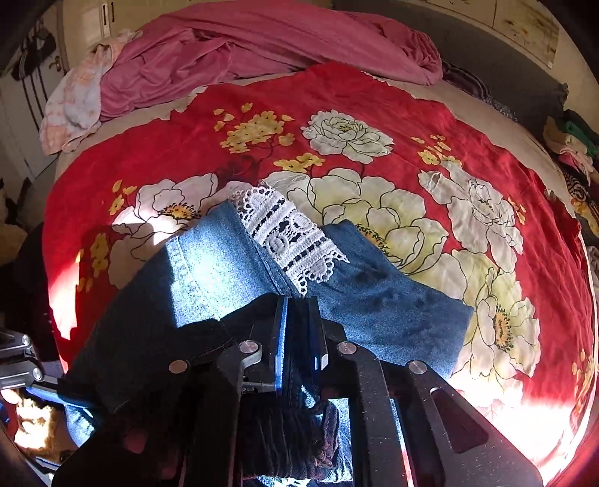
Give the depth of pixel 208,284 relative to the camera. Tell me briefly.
Looks like 4.2 in.
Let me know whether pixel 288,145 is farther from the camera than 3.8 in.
Yes.
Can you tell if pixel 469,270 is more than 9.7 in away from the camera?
No.
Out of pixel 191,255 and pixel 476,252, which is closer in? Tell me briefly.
Pixel 191,255 is in front.
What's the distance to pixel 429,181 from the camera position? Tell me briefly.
8.2 in from the camera.
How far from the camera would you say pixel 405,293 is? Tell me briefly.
About 4.6 in from the camera.
